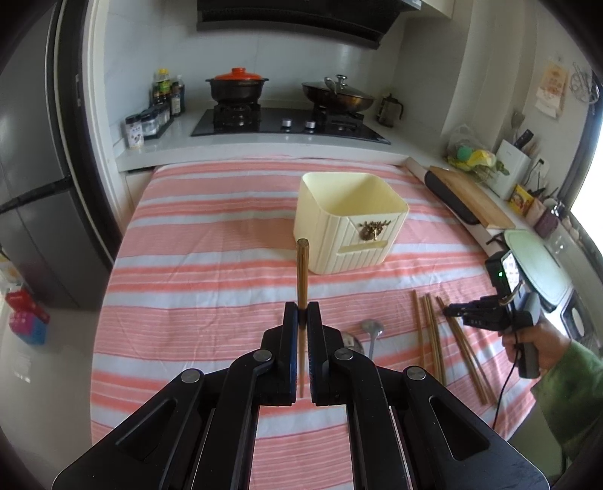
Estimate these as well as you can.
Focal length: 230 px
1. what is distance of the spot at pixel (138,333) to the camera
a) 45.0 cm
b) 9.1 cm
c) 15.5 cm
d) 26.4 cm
d)
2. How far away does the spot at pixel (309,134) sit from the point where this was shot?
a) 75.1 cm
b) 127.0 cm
a)
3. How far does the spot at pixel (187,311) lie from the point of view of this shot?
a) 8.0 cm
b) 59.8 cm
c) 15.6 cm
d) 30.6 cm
d)
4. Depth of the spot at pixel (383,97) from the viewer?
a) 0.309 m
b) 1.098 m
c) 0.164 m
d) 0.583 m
b)
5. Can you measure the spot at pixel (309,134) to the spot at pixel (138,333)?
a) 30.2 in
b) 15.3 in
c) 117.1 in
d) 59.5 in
a)
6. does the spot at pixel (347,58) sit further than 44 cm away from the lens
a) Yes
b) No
a)
